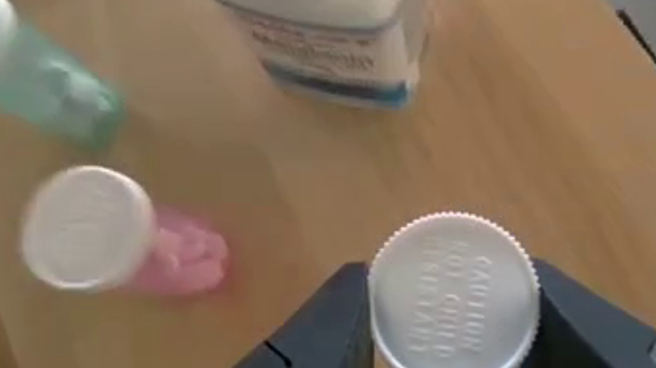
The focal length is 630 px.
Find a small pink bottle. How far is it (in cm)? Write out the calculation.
Position in the image: (103, 243)
Endpoints: (122, 287), (127, 178)
Span in pixels = √((127 - 122)² + (287 - 178)²) = 109 px
Physical span ≈ 2.3 cm
Depth = focal length × physical span / span in pixels = 630 × 2.3 / 109 = 13.3 cm
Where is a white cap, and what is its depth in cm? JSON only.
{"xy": [450, 276], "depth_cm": 9.4}
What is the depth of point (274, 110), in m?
0.20
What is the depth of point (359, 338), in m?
0.08
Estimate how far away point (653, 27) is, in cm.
119.8
